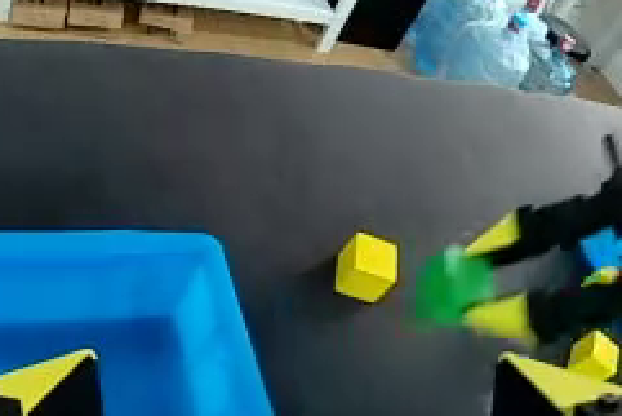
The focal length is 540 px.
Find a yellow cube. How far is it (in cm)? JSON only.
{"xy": [365, 267], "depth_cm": 33.4}
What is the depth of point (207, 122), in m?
0.403
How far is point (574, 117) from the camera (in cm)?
71.1
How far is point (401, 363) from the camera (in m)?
0.328
